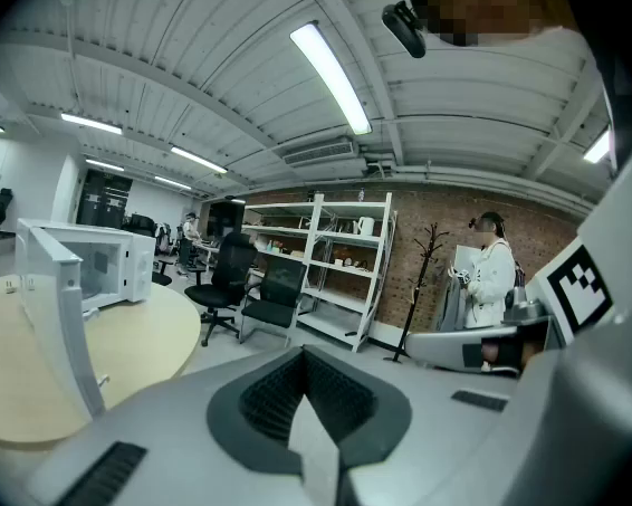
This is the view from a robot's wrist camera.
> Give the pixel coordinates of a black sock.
This image doesn't seem to have a black sock in it.
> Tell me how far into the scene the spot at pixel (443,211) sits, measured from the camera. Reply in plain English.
The distance from the camera to the spot at pixel (443,211) comes out to 2.25 m.
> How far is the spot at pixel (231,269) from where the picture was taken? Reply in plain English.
From the viewpoint of this photo, the spot at pixel (231,269) is 1.83 m away.
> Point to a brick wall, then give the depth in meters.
(424,239), 2.38 m
